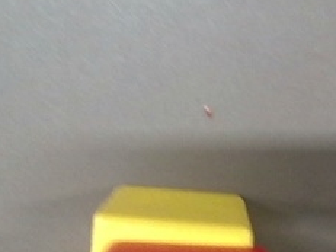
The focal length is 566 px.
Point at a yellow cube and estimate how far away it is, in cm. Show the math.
Pixel: (172, 219)
Endpoints: (91, 229), (246, 209)
Span in pixels = √((246 - 91)² + (229 - 209)²) = 156 px
Actual span ≈ 5.3 cm
Depth = focal length × actual span / span in pixels = 566 × 5.3 / 156 = 19.2 cm
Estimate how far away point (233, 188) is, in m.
0.215
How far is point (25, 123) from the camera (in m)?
0.212
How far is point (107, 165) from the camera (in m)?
0.214
